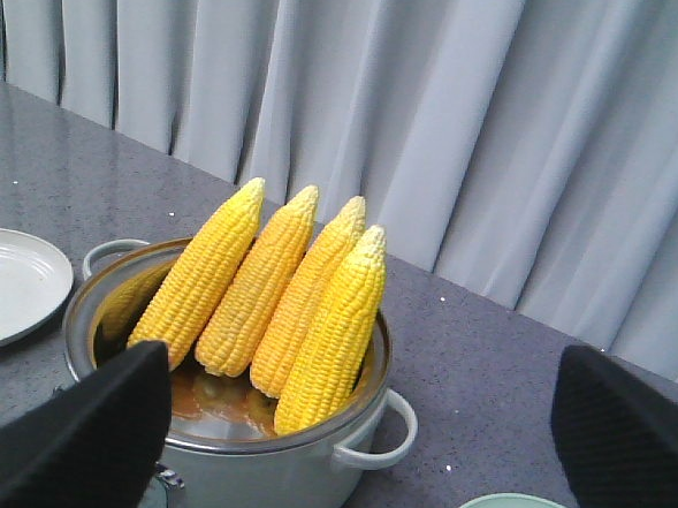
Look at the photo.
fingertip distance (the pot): 264mm.
